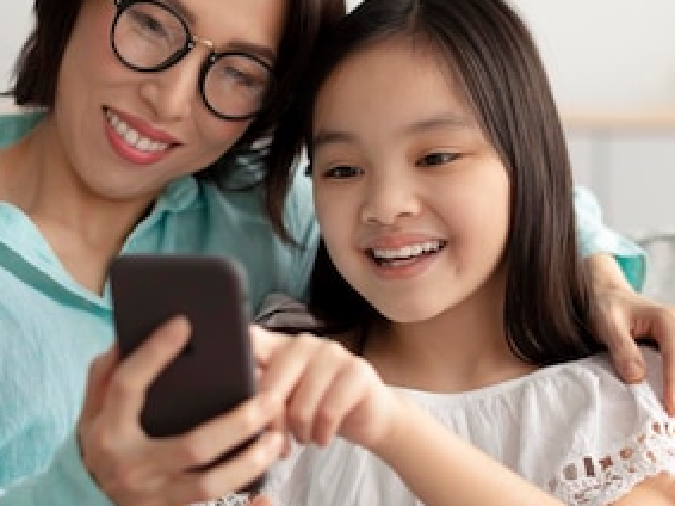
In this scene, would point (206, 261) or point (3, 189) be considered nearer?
point (206, 261)

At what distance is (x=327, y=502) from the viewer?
59.6 inches

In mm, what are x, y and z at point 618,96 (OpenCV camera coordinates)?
(620, -344, 3854)

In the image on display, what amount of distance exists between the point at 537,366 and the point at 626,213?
190 cm

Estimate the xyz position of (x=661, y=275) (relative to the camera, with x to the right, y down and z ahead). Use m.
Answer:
(0.33, 0.02, 1.78)

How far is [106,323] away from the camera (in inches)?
60.4

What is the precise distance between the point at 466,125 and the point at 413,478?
37 centimetres

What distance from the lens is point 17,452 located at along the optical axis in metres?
1.46

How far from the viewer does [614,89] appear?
3.85 m

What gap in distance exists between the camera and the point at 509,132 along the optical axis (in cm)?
151

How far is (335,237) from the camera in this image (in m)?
1.50

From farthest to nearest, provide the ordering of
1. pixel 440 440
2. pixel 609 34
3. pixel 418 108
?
pixel 609 34 > pixel 418 108 > pixel 440 440

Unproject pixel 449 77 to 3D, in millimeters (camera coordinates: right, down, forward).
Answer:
(96, -151, 1501)

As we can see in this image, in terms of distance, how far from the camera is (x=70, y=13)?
5.37 feet

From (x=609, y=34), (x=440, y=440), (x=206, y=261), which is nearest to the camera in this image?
(x=206, y=261)

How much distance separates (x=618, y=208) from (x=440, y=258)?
6.51 feet

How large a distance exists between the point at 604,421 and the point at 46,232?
537mm

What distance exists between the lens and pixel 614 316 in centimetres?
154

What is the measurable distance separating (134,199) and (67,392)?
240 mm

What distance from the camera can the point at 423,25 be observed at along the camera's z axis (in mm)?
1526

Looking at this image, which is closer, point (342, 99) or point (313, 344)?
point (313, 344)

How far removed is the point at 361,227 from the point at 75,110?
29cm
